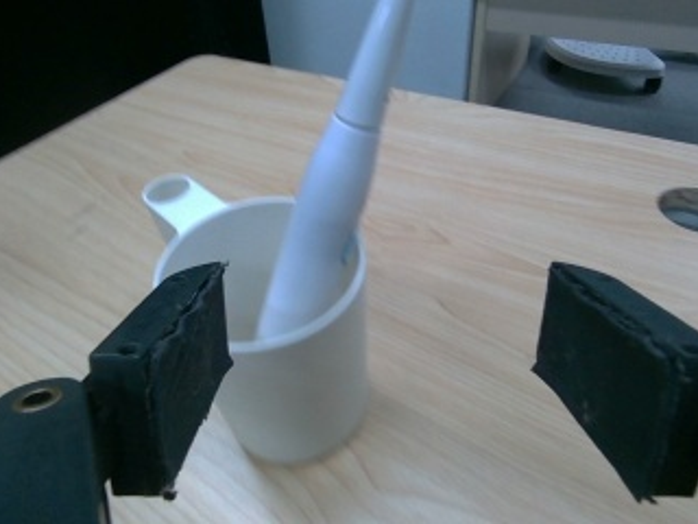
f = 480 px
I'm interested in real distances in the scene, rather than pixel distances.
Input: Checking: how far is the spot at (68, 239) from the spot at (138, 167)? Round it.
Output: Roughly 0.09 m.
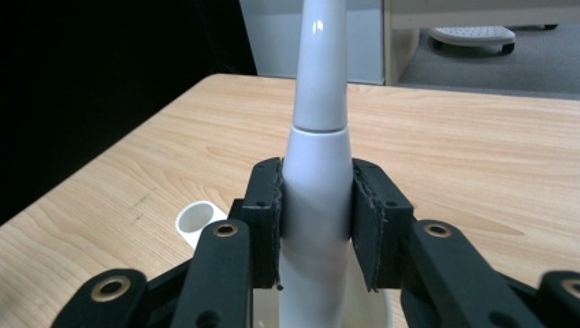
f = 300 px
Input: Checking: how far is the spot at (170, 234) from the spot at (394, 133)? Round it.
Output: Roughly 0.25 m.
